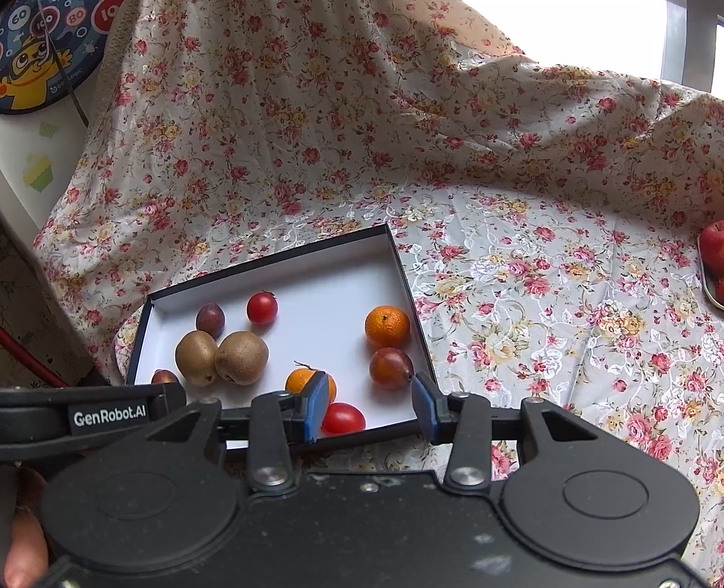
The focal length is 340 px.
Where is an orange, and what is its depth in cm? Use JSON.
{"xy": [388, 323], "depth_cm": 29.3}
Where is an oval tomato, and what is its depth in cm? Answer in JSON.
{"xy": [343, 419], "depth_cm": 24.9}
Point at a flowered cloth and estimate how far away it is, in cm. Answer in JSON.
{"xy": [546, 203], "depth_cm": 40.8}
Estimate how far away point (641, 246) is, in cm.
32.8
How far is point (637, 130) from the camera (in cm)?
30.0
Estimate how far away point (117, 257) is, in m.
0.374
